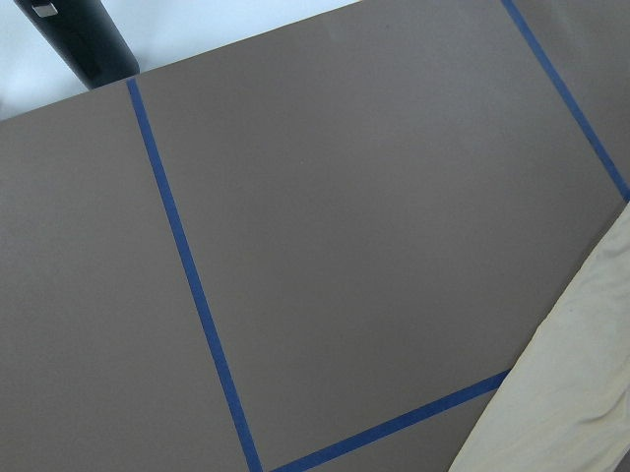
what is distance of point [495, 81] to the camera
about 45.7 cm
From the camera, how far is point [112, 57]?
about 52.2 cm
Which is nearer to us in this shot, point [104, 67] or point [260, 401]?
point [260, 401]
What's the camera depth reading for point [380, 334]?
about 39.1 cm
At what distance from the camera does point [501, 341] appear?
about 39.0 cm
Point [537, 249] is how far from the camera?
about 41.1 cm
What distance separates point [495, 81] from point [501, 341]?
about 25.6 cm
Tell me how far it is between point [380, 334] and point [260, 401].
about 11.4 cm
